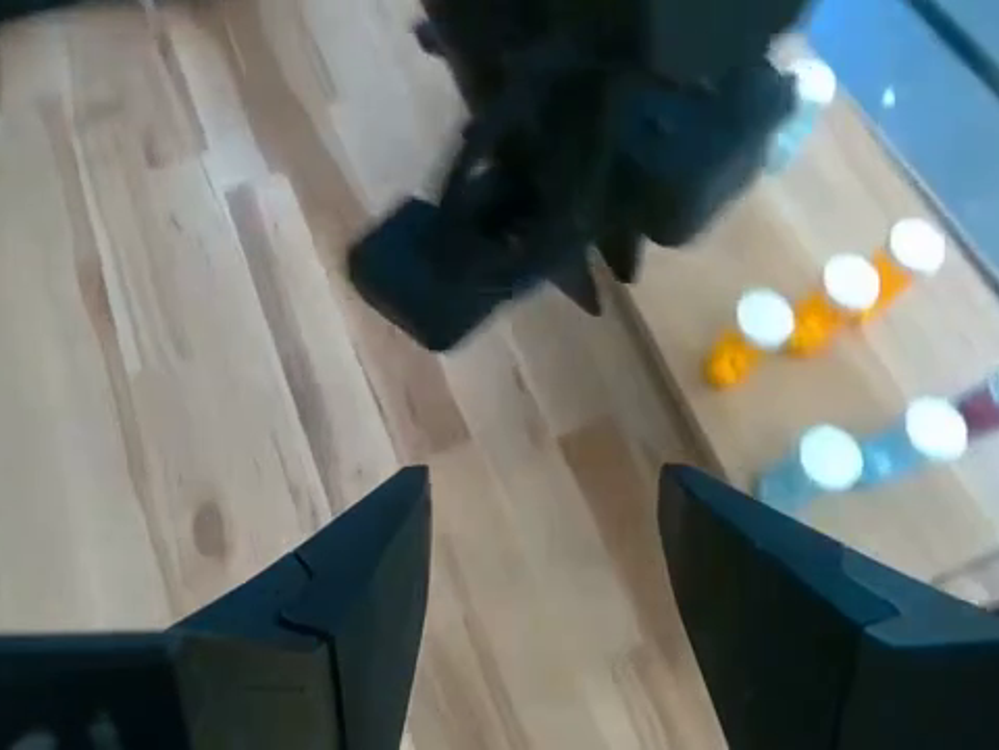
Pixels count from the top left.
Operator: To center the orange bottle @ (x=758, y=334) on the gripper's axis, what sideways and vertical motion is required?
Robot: Right by 12.0 cm; down by 4.3 cm
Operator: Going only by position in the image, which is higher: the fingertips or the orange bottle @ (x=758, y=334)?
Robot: The orange bottle @ (x=758, y=334)
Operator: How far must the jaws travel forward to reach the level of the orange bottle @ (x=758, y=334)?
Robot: 22.4 cm
